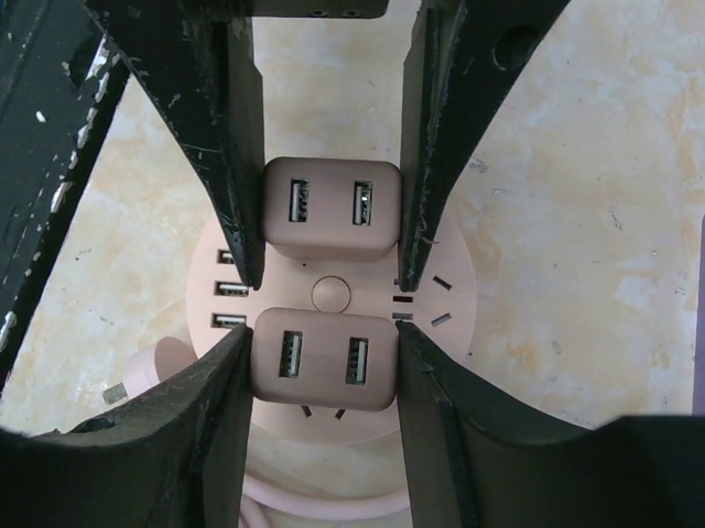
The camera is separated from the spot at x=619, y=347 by 20.2 centimeters.
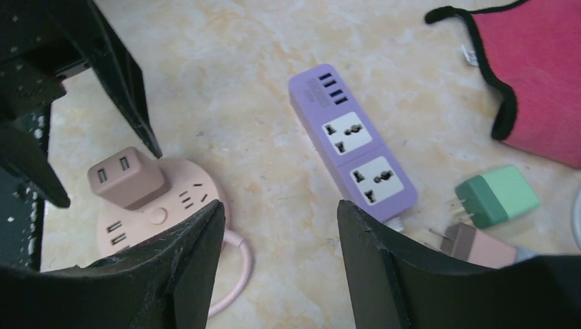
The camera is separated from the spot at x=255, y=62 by 33.6 centimeters.
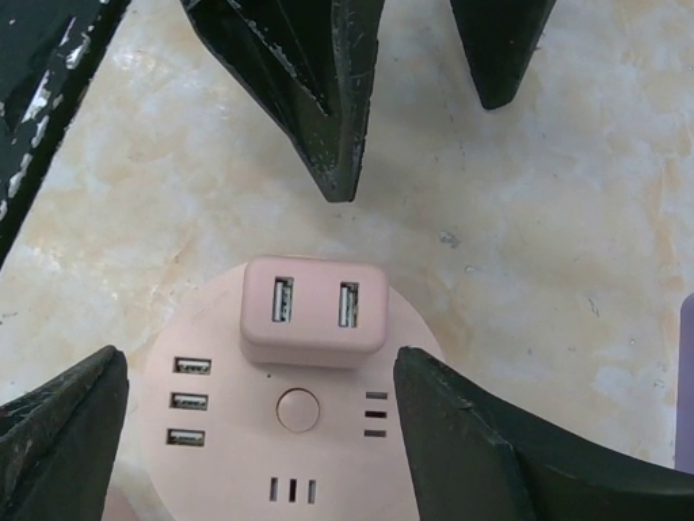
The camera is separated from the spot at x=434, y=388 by 11.8 centimeters.
